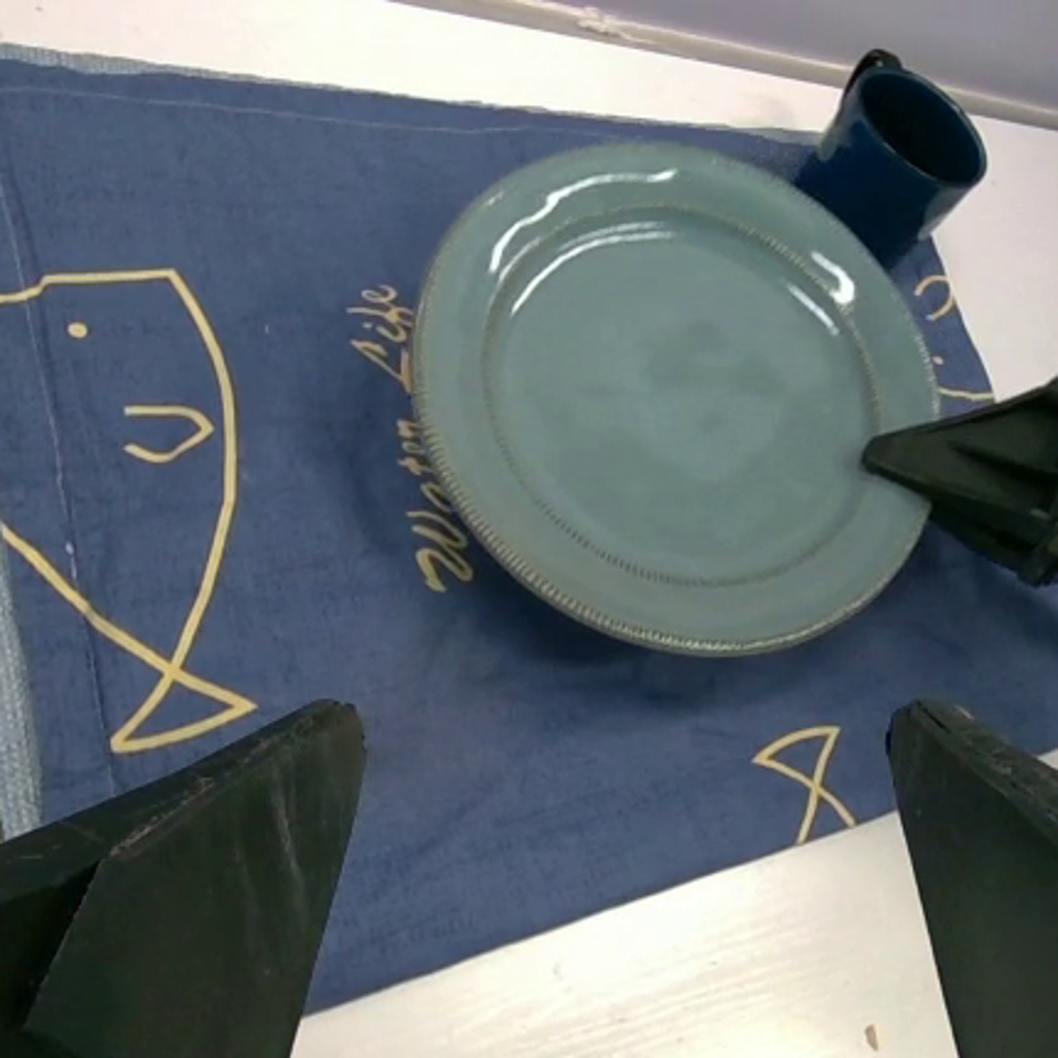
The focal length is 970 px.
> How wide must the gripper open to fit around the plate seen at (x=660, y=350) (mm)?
215 millimetres
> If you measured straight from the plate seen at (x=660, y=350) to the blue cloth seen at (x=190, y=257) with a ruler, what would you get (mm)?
202 millimetres
